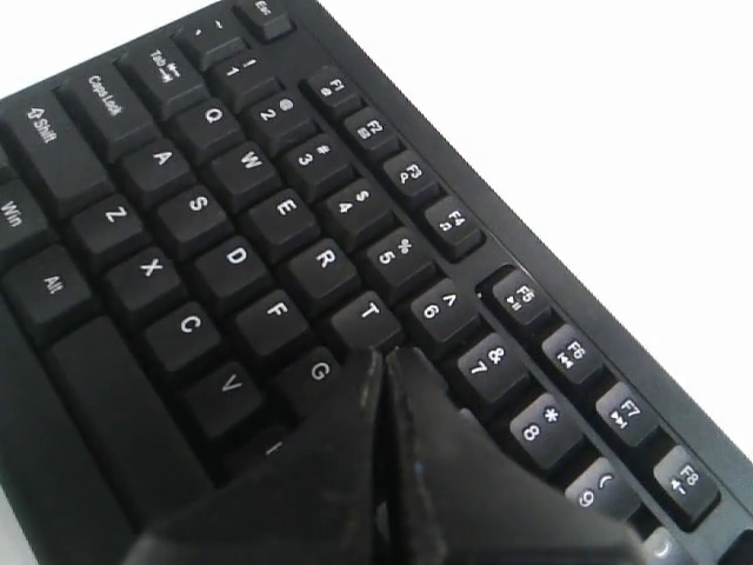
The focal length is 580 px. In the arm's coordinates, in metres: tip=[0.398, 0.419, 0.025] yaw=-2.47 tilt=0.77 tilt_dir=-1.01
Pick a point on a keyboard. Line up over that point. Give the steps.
Keyboard: at (233, 212)
Going straight down, the gripper lands at: (372, 432)
Gap right in the picture ≈ -0.039 m
Gap up in the picture ≈ 0.058 m
Picture right, in the arm's axes = (cos(yaw), sin(yaw)) = (cos(-2.47), sin(-2.47)) = (-0.783, -0.622)
Picture up, in the arm's axes = (-sin(yaw), cos(yaw)) = (0.622, -0.783)
Move = gap right × picture right + gap up × picture up = -0.039 × (-0.783, -0.622) + 0.058 × (0.622, -0.783) = (0.067, -0.021) m
Target = tip + move = (0.398, 0.419) + (0.067, -0.021) = (0.465, 0.398) m
Length of the move = √(0.067² + (-0.021)²) = 0.070 m
Lined up to begin with (within 0.02 m)? 0.070 ≥ 0.02, so no
